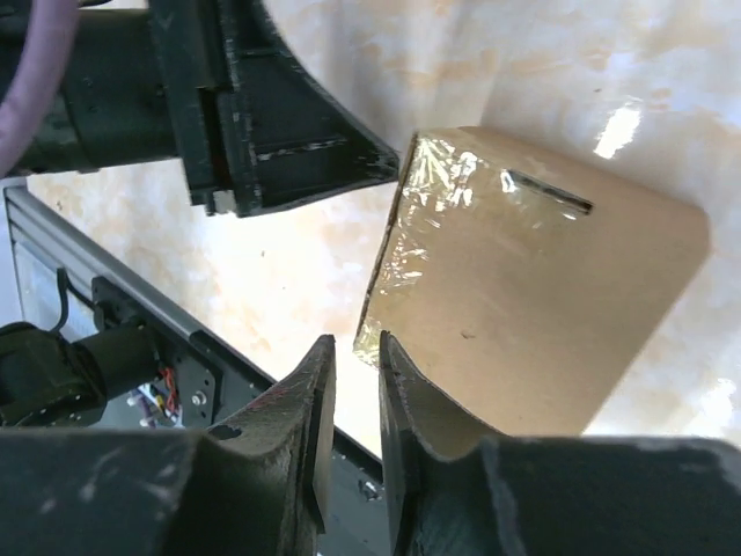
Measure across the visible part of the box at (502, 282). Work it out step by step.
Real size: about 10.2 cm
Edges: (385, 239), (649, 337)
Apparent size = sqrt((649 - 385)^2 + (337 - 239)^2) = 282 px
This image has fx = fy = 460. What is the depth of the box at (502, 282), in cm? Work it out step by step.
Depth = focal length * real size / apparent size = 460 * 10.2 / 282 = 16.6 cm
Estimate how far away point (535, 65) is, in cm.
19.6
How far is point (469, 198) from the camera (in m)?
0.17
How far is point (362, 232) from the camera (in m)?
0.27
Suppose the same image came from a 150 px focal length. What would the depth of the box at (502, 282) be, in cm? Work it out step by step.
Depth = focal length * real size / apparent size = 150 * 10.2 / 282 = 5.4 cm
